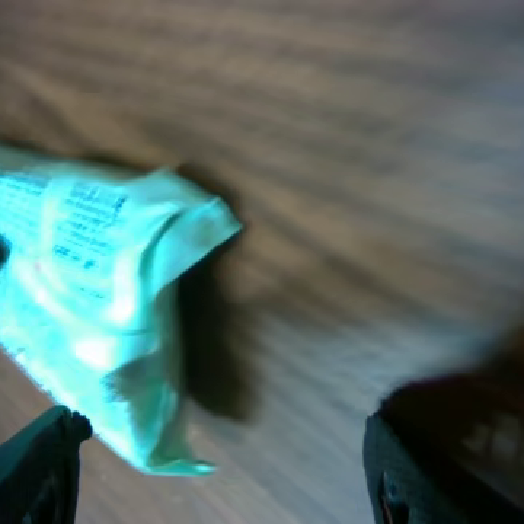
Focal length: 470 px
the bag at pixel 104,230 side-to-side offset from the jaws:
2.8 cm to the left
Up or down in image to aim the fingers at the bag at pixel 104,230:
up
fingertip approach offset of the bag at pixel 104,230:
2.2 cm
